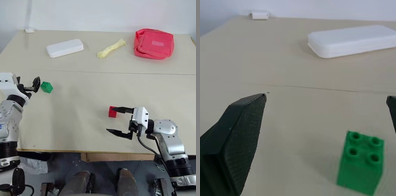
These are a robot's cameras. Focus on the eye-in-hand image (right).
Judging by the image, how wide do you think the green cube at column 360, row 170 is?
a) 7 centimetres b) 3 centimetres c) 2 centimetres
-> b
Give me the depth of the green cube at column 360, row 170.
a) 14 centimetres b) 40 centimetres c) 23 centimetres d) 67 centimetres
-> a
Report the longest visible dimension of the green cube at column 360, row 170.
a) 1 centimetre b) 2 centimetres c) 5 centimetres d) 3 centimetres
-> c
